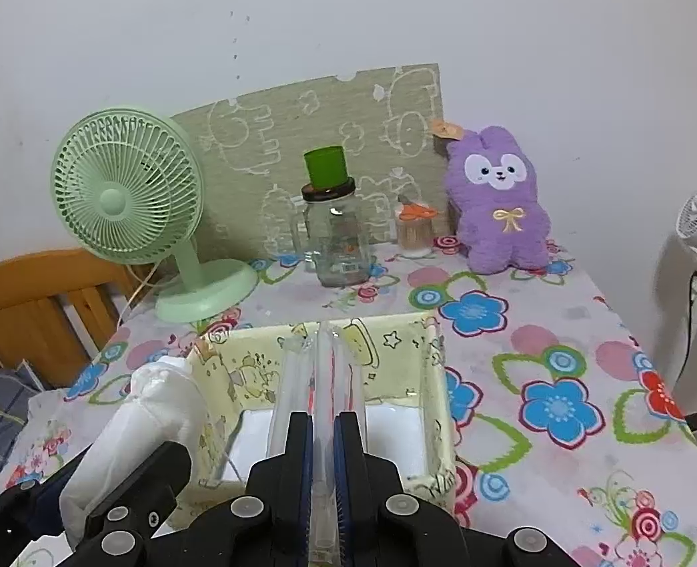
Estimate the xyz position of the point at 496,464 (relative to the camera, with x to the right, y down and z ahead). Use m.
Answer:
(0.118, 0.138, 0.284)

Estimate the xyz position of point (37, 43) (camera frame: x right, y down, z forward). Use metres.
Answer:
(-0.563, -0.472, 0.504)

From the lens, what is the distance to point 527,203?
20.48 inches

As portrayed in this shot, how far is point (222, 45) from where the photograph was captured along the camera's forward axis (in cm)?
54.3

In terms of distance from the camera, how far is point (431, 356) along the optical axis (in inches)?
10.50

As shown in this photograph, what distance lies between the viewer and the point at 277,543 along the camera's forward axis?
66mm

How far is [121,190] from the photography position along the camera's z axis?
424 millimetres

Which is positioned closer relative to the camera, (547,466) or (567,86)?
(547,466)

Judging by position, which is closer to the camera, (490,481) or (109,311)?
(490,481)

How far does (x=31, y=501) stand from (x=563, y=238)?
0.771m

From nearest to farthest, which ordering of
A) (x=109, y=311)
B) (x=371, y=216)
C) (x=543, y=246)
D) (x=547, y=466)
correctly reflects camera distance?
(x=547, y=466), (x=543, y=246), (x=371, y=216), (x=109, y=311)

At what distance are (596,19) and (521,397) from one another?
23.89 inches

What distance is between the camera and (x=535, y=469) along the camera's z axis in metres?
0.271

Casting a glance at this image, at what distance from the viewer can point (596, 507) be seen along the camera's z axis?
0.741 feet

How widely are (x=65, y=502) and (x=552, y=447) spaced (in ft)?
1.068

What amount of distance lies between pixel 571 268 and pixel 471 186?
18.0 centimetres

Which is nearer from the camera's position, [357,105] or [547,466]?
[547,466]

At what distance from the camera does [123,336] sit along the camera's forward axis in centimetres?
56.1

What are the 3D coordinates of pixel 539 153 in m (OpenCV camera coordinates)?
(0.312, -0.217, 0.599)

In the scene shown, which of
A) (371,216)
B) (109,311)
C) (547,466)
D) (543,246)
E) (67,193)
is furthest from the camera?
(109,311)

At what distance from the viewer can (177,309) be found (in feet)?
1.883

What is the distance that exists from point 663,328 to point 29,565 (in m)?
1.146
